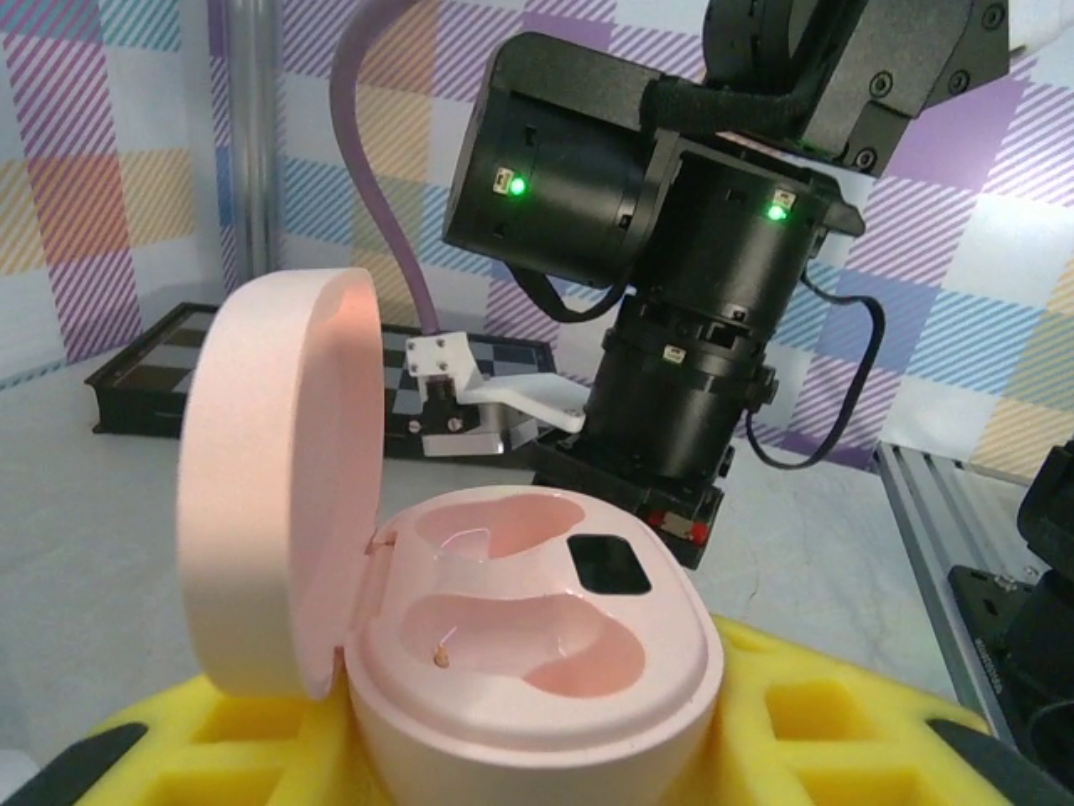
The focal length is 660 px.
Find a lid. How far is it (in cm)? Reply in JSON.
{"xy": [281, 449], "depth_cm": 4.5}
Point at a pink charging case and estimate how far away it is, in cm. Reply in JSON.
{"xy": [527, 650], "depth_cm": 6.4}
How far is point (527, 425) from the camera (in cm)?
27.6
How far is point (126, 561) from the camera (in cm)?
37.4
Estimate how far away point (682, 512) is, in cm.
21.3
